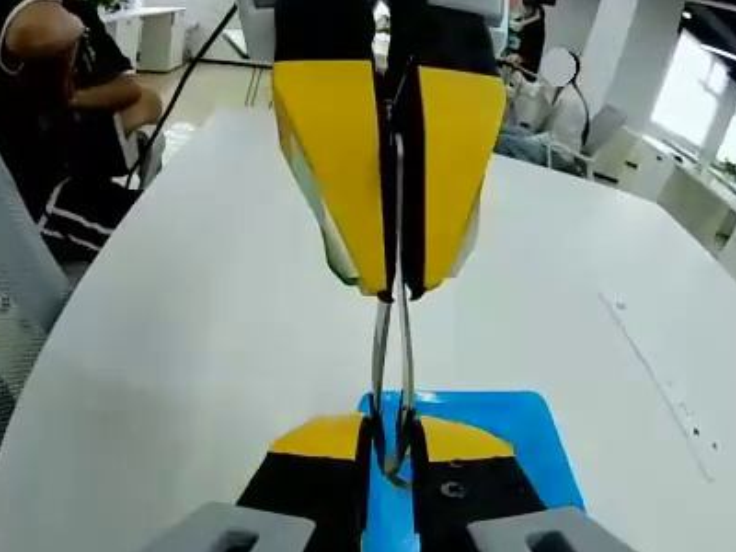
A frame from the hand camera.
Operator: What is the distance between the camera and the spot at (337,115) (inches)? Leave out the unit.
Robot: 2.8
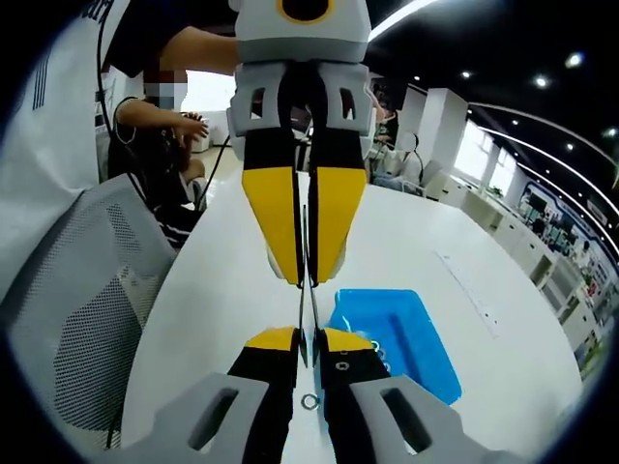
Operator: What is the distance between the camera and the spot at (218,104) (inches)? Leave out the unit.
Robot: 134.2
